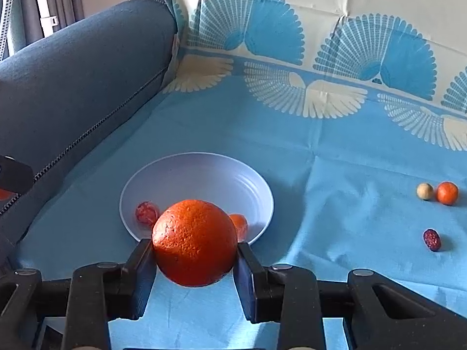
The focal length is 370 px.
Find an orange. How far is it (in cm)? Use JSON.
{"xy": [194, 236], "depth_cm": 12.8}
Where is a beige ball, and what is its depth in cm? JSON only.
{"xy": [423, 190], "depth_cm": 46.7}
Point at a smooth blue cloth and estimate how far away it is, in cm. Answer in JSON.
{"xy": [344, 178], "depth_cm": 52.1}
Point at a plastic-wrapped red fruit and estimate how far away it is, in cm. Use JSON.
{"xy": [145, 210], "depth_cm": 44.5}
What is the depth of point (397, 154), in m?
0.56
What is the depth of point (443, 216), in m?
0.44
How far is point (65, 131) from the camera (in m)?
0.52
